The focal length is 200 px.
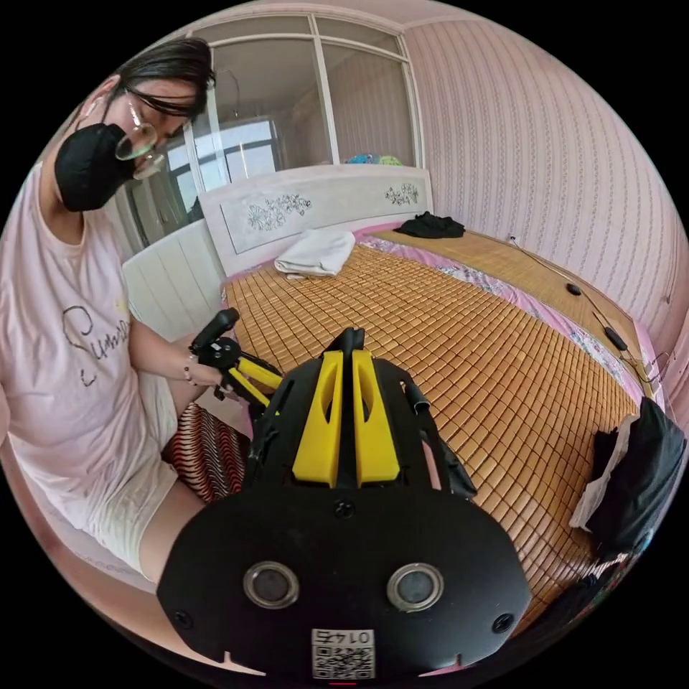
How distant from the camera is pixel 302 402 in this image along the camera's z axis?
0.08m

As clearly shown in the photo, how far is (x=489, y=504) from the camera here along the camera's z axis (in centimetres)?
20.6

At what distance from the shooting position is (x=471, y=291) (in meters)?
0.64

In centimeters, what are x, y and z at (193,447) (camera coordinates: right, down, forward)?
(-33.1, 21.5, 34.3)

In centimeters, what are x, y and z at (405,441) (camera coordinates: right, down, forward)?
(2.3, 3.3, 6.7)

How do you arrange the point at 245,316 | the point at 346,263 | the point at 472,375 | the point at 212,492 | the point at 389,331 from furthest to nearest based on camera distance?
1. the point at 346,263
2. the point at 245,316
3. the point at 389,331
4. the point at 472,375
5. the point at 212,492

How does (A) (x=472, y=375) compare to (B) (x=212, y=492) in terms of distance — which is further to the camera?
(A) (x=472, y=375)

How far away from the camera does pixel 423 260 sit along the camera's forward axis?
86.7 centimetres

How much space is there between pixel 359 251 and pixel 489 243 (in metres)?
0.96

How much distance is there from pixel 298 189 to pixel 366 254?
2.078ft

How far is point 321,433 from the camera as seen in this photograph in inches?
2.77

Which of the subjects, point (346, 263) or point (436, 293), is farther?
point (346, 263)

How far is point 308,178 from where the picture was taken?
984 mm

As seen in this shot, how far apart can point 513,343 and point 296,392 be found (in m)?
0.60

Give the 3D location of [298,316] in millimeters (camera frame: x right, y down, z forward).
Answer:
(-139, -107, 621)

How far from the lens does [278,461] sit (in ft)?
0.20

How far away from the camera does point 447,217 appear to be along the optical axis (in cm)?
138.7

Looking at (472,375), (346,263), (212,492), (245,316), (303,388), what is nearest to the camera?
(303,388)

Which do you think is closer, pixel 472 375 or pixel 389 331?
pixel 472 375

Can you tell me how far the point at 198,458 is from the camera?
32.9 centimetres

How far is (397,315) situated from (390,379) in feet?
1.68

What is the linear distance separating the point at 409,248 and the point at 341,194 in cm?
62.8

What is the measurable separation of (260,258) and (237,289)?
353 millimetres
